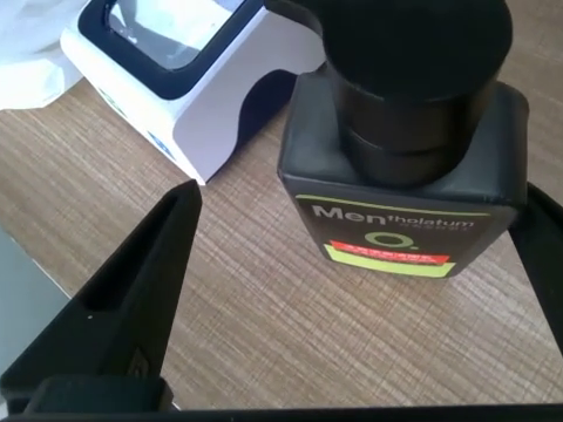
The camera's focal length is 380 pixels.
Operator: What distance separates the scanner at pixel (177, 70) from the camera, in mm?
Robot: 162 millimeters
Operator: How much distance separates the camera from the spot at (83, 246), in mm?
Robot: 210 millimeters
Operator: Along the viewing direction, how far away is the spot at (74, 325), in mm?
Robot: 73 millimeters
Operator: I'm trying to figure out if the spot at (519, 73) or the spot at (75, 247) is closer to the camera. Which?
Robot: the spot at (519, 73)
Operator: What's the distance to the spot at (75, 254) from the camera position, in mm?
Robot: 210 millimeters
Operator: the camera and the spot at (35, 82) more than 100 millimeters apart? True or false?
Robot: true
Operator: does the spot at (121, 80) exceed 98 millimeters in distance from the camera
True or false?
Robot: true
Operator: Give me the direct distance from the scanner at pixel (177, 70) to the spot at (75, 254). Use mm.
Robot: 115 millimeters
